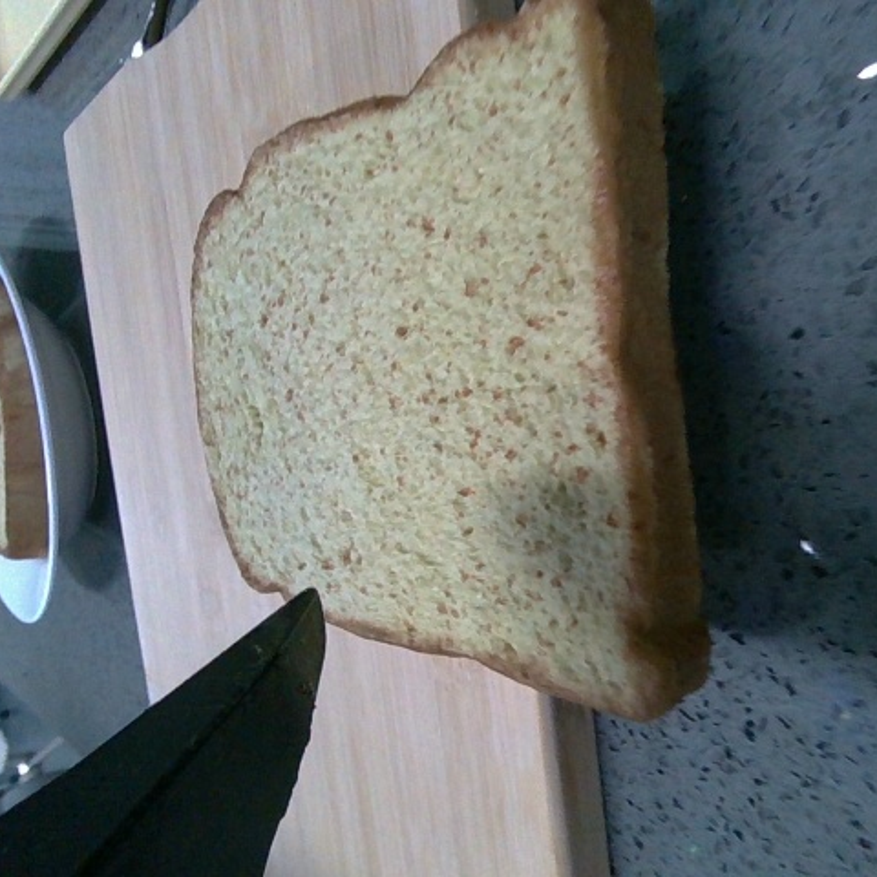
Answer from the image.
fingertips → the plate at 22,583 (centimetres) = 41.8
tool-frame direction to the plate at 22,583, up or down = down
